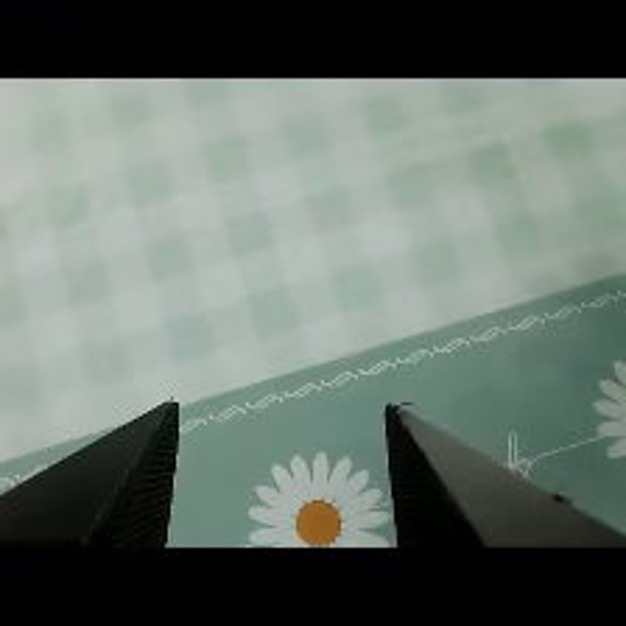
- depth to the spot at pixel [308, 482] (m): 0.571
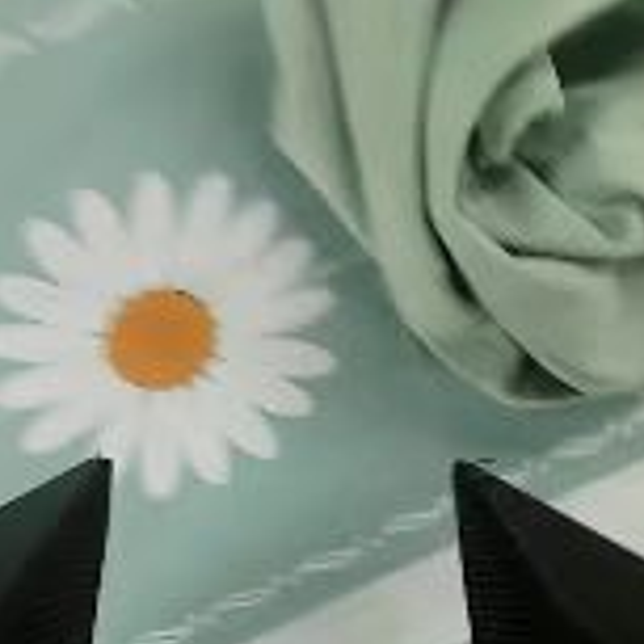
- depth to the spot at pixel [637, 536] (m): 0.412
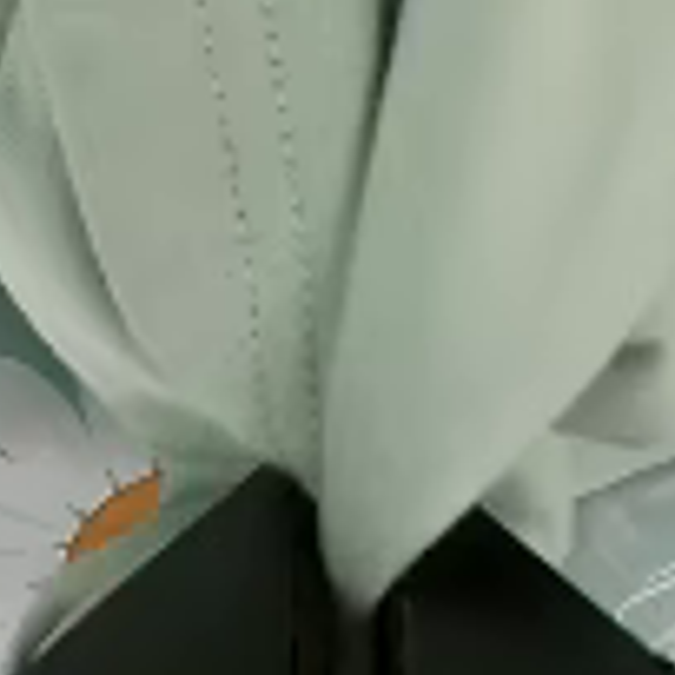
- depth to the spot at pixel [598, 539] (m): 0.375
